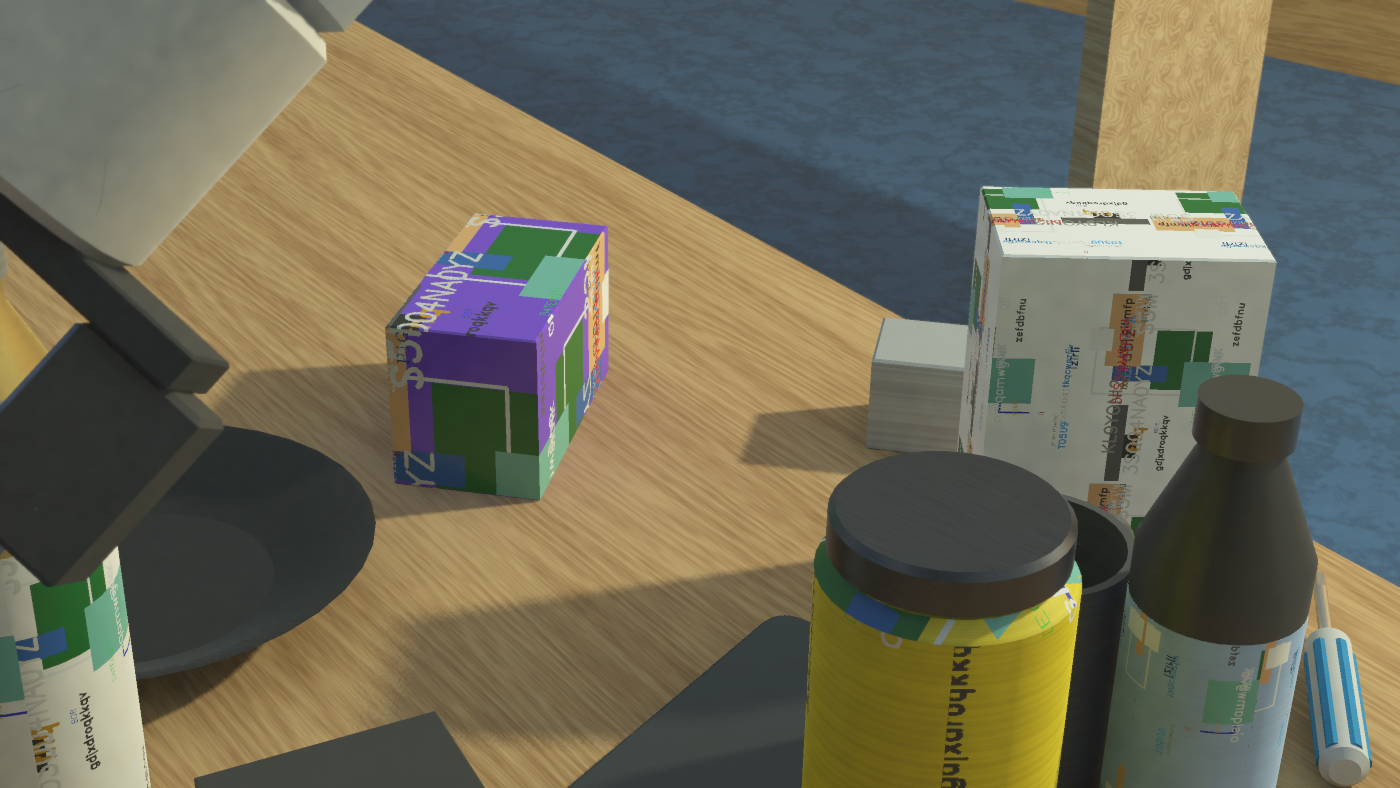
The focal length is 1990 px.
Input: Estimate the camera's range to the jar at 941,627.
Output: 0.529 m
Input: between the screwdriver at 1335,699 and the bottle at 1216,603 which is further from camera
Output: The screwdriver
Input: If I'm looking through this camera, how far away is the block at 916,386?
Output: 0.873 m
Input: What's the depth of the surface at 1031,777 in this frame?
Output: 0.559 m
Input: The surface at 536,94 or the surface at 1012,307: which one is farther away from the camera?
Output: The surface at 536,94
